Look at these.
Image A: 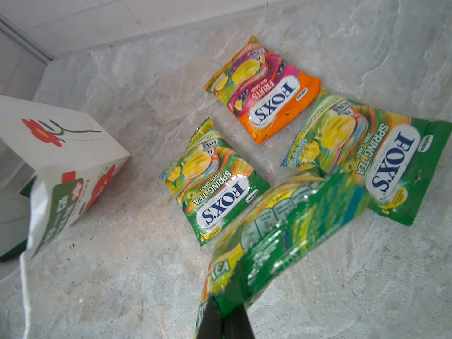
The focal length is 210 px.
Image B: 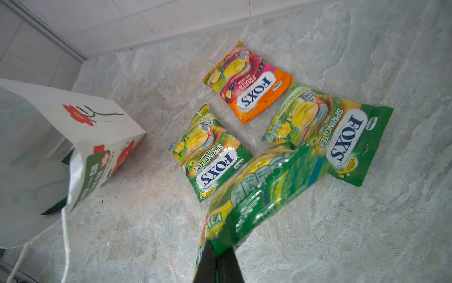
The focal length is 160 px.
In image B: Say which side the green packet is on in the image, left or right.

Right.

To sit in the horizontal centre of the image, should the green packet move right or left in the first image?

Left.

